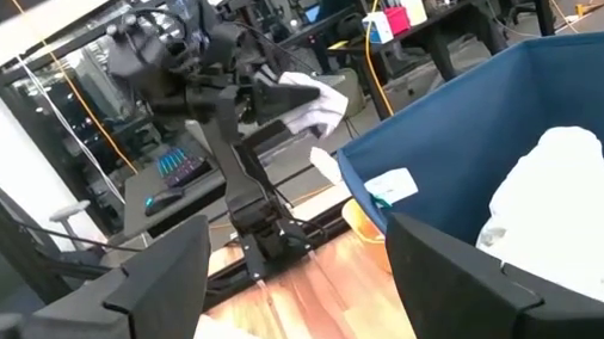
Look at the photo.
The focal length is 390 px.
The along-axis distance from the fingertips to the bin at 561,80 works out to 323 mm.
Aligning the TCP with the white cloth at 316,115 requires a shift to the right.
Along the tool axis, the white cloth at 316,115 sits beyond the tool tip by 373 mm.
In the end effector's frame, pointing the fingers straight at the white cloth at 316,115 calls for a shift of 48 mm to the right and 57 mm down.
